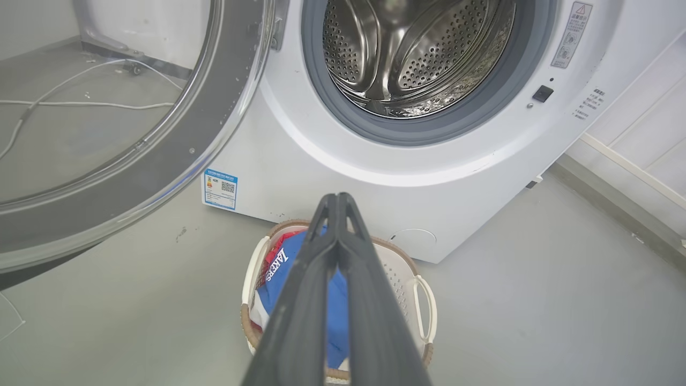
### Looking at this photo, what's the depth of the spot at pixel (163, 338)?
43.1 centimetres

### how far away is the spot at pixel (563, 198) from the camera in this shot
128.3 centimetres

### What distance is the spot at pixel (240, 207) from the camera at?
59.9 centimetres

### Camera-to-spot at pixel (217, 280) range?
52.4 centimetres

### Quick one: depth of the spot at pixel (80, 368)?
36.9 centimetres

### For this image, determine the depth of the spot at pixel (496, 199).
51.8 centimetres

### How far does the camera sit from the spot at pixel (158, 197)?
25.5 centimetres

